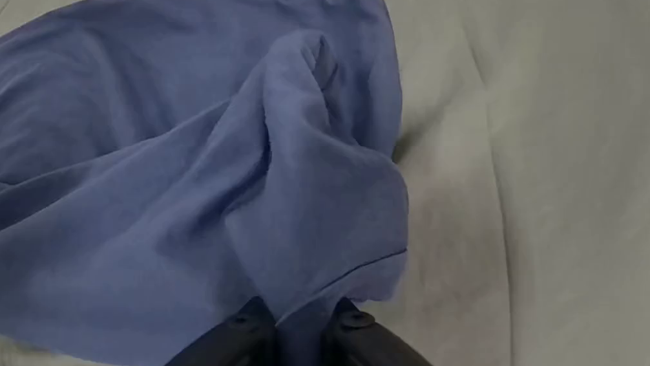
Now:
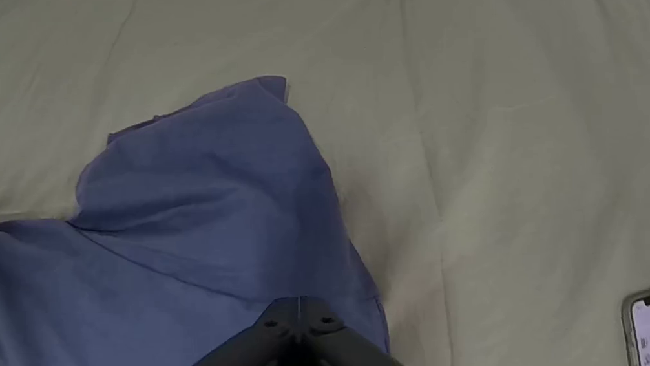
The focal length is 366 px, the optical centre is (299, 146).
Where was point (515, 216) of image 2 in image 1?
[559, 92]
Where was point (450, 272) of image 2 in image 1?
[498, 139]
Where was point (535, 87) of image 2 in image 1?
out of view
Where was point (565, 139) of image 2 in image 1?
[604, 31]
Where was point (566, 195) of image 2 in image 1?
[608, 80]
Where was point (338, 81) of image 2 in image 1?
out of view
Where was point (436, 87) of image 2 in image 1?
out of view
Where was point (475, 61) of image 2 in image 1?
out of view
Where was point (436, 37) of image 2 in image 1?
out of view
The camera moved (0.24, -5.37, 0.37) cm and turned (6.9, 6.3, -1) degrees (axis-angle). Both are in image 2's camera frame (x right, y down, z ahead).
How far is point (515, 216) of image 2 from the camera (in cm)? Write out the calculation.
Match in image 1: (559, 92)
Lens distortion: too large to triangulate
Depth ≈ 21.6 cm
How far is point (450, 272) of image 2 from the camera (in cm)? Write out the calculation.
Match in image 1: (498, 139)
Lens distortion: too large to triangulate
Depth ≈ 19.9 cm
